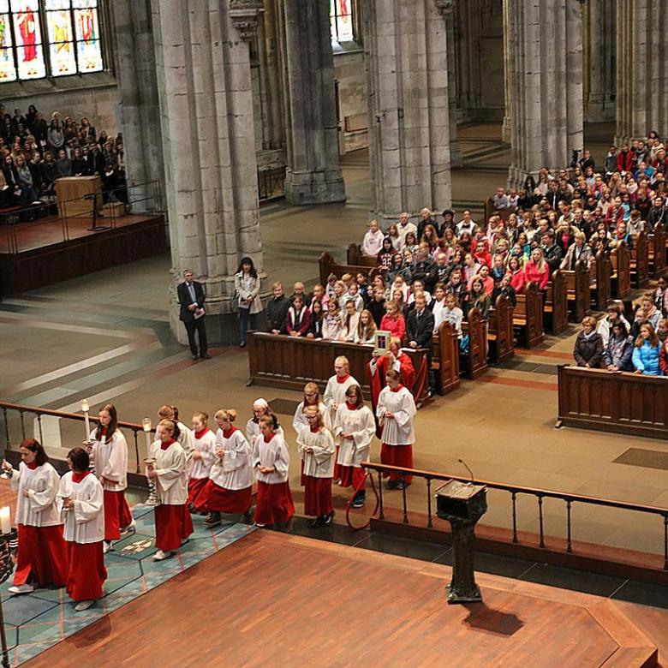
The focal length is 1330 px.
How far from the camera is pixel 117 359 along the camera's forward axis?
22.2 m

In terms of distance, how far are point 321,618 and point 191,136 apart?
1136 cm

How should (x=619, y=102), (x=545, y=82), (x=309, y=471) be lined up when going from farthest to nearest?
1. (x=619, y=102)
2. (x=545, y=82)
3. (x=309, y=471)

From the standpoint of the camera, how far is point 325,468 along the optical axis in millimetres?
14789

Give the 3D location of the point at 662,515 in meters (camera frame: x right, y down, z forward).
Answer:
(3.40, 1.89, 13.79)

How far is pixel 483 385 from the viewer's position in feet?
65.1

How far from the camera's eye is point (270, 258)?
2927 centimetres

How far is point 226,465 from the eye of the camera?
1482cm

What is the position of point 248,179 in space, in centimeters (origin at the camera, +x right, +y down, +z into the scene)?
(-146, -264, 2275)

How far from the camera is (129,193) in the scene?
31688mm

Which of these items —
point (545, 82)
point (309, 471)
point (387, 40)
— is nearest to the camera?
point (309, 471)

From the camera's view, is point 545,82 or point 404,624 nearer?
point 404,624

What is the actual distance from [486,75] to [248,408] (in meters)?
35.0

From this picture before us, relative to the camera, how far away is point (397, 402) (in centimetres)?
1566

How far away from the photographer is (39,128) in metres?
33.7

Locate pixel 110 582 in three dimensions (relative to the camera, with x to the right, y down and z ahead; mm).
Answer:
(-2299, 2564, 13719)

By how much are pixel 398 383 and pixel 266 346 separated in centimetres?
506

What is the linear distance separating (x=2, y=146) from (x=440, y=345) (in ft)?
51.4

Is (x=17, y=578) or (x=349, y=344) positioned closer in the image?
(x=17, y=578)

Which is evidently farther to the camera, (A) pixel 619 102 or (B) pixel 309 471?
(A) pixel 619 102

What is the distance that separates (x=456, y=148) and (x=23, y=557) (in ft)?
97.4

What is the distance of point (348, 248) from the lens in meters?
25.6

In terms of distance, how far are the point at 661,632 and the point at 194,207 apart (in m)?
12.5
